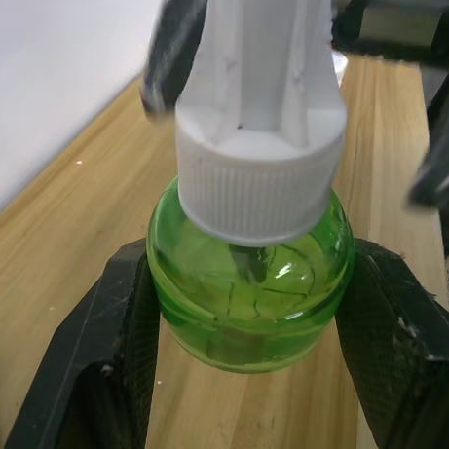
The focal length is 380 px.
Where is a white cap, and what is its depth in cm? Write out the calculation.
Location: (262, 115)
Edge pixels: (176, 113), (346, 113)
Span in the image = 346 - 176 = 170 px
True span: about 2.5 cm
Depth = focal length * true span / span in the image = 380 * 2.5 / 170 = 5.6 cm
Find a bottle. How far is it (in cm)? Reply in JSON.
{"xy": [250, 240], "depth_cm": 6.2}
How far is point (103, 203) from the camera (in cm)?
24.3
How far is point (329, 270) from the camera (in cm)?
7.2
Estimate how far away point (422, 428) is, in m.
0.060
